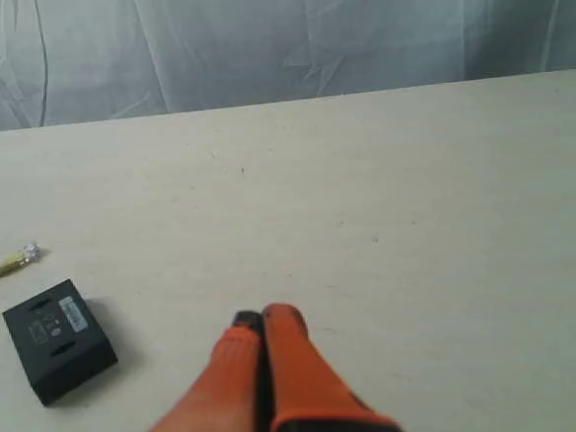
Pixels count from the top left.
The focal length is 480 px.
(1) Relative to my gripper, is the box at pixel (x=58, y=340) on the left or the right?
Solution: Left.
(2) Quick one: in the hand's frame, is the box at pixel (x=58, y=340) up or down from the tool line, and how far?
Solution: Down 12.0 centimetres.
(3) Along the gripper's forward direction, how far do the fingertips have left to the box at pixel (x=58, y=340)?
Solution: ~18.0 centimetres.
